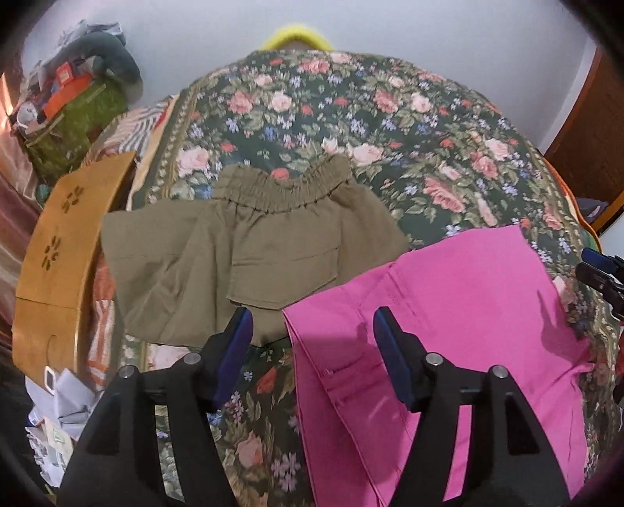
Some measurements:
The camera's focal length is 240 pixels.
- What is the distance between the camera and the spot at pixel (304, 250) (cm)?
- Approximately 22.8 cm.
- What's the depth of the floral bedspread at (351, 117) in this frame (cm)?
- Approximately 35.0 cm.
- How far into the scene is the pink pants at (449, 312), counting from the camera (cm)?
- Approximately 14.4 cm.
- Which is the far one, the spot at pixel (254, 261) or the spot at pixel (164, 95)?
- The spot at pixel (164, 95).
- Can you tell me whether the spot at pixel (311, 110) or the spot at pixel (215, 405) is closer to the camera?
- The spot at pixel (215, 405).
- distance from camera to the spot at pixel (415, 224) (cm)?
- Approximately 19.7 cm.
